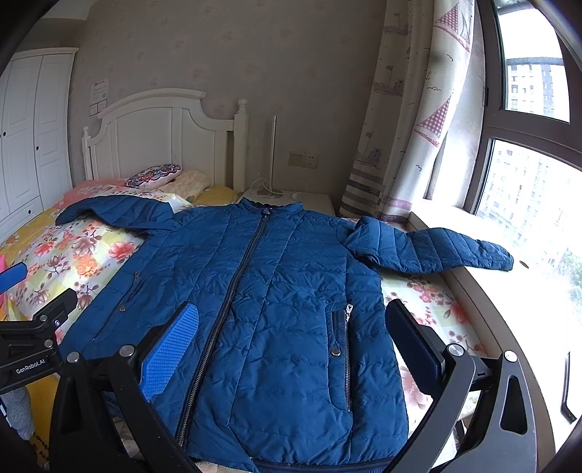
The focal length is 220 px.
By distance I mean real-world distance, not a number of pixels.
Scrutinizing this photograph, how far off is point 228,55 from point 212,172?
0.78m

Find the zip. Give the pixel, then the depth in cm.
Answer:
(233, 287), 35.0 cm

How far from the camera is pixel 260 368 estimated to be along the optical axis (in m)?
0.23

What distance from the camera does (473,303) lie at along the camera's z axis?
1.029ft

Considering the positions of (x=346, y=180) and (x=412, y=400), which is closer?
(x=412, y=400)

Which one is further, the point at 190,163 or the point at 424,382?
the point at 190,163

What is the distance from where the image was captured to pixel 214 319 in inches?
11.45

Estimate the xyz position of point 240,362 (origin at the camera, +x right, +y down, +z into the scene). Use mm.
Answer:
(-61, 142, 230)

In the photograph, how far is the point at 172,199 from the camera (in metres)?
0.67

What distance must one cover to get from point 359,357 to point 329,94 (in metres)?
1.29

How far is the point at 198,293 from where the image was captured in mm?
330

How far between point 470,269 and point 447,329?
0.14 m

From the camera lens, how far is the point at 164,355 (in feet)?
0.23

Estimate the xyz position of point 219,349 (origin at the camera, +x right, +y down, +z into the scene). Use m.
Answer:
(-0.090, 0.135, 0.245)

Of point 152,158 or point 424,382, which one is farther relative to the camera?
point 152,158

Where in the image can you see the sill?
[484, 291]

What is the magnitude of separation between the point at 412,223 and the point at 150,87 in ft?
5.74

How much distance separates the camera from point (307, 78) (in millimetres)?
1041

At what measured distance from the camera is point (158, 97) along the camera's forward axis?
1.05 meters
